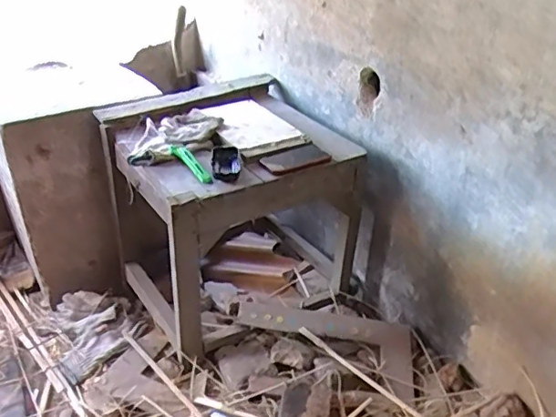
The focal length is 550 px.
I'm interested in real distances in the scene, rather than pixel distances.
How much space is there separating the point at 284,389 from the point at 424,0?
0.77 m

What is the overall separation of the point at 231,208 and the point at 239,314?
345 millimetres

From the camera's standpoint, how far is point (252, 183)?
99.1 cm

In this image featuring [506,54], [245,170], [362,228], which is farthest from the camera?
[362,228]

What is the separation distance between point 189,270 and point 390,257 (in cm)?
46.8

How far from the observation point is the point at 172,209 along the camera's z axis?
3.093 ft

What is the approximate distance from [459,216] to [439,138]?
152 mm

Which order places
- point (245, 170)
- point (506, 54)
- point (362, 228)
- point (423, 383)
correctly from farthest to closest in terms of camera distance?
point (362, 228) → point (423, 383) → point (245, 170) → point (506, 54)

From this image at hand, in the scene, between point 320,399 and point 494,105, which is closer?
point 494,105

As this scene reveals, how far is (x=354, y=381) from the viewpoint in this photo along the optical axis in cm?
110.4

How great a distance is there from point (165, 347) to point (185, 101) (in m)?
0.55

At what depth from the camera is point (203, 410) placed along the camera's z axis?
1.07 meters

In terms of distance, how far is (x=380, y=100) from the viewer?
1.13 m

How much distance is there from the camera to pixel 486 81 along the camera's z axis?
90.5 cm

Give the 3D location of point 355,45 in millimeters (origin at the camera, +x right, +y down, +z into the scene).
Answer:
(158, -335, 1132)

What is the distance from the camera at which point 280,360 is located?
115.2cm

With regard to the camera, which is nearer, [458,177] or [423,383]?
[458,177]

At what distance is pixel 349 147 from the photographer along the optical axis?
1.17 meters

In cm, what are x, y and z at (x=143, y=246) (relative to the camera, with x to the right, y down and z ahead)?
(-33.2, 9.3, 136.1)

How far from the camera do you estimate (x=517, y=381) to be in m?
1.06

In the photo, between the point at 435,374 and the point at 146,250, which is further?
the point at 146,250

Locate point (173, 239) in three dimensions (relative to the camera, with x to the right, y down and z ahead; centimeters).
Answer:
(-18.8, 5.7, 99.1)

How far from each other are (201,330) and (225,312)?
150 mm
